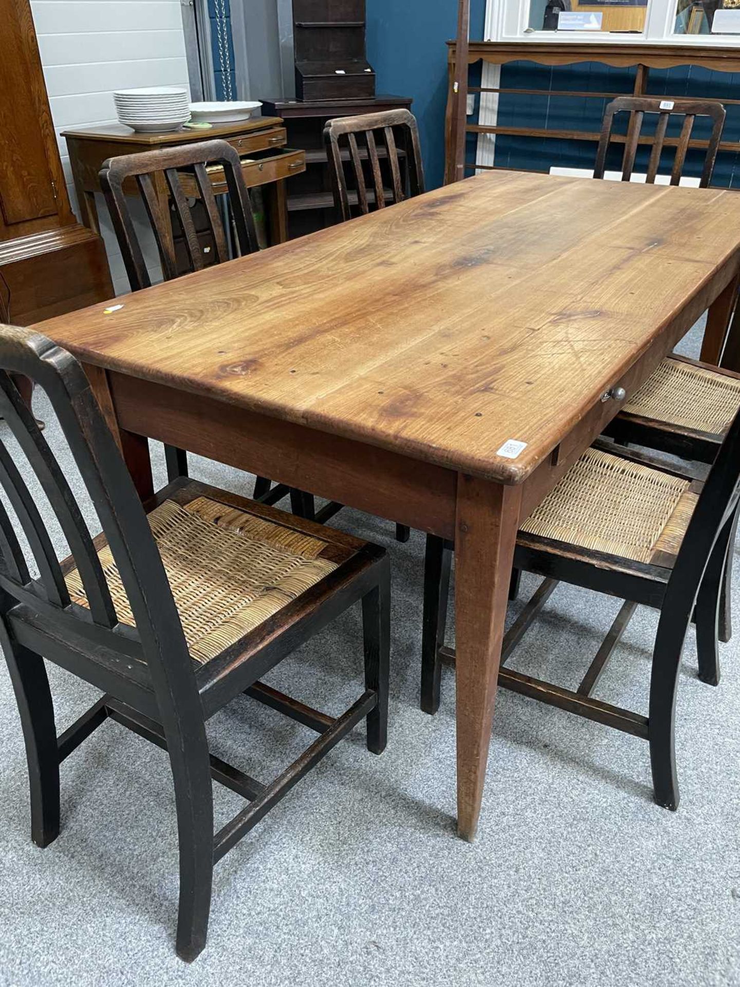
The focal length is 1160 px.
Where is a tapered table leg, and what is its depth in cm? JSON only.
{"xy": [479, 628], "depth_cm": 200.8}
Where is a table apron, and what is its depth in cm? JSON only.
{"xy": [291, 454], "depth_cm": 206.4}
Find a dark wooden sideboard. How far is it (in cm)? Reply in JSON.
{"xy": [241, 137], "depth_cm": 425.8}
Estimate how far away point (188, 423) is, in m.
2.163
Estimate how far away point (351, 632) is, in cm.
275.7
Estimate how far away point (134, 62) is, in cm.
451.0
